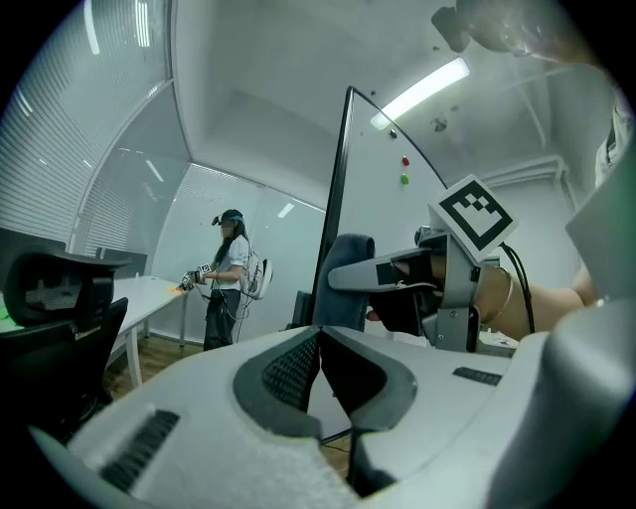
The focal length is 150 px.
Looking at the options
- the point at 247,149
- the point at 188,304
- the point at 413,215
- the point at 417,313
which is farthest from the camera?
the point at 247,149

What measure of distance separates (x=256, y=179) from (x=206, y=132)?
1.110m

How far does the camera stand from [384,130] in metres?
0.339

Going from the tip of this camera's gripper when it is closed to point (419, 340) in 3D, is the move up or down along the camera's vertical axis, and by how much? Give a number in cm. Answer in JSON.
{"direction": "down", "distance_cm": 17.6}

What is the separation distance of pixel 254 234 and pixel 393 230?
202.8 centimetres

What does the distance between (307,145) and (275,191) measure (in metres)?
1.061

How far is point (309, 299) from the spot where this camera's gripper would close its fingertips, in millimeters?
71

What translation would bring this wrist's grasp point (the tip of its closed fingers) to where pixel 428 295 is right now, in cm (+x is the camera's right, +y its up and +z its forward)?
(10.8, 1.1, 2.5)

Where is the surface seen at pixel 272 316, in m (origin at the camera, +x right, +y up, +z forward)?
(-0.654, -0.876, 2.007)

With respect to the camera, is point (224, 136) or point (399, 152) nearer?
point (399, 152)

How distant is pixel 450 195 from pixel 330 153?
302.2cm

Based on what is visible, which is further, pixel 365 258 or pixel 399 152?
pixel 399 152

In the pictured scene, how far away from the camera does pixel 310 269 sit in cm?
240.1

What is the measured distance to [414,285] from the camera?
0.420ft

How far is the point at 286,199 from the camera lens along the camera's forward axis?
2218 millimetres

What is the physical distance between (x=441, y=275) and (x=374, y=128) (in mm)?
408

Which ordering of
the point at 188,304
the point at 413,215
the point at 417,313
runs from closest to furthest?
the point at 417,313
the point at 413,215
the point at 188,304

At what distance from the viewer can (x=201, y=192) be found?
162.3 cm

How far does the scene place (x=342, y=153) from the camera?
0.243 metres

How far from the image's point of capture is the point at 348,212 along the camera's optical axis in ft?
0.773

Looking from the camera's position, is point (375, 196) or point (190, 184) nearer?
point (375, 196)

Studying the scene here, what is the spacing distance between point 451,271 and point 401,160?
41.5cm

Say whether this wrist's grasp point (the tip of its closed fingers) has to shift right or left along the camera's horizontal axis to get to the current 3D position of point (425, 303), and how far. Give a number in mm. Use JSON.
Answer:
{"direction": "right", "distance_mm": 108}

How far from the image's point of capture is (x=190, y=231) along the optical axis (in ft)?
5.116

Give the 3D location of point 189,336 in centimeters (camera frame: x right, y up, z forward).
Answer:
(-163.1, -102.6, 140.6)

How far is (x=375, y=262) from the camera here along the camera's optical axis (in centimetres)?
14.1

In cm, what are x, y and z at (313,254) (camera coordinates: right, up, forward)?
(-8.2, 2.4, 243.9)
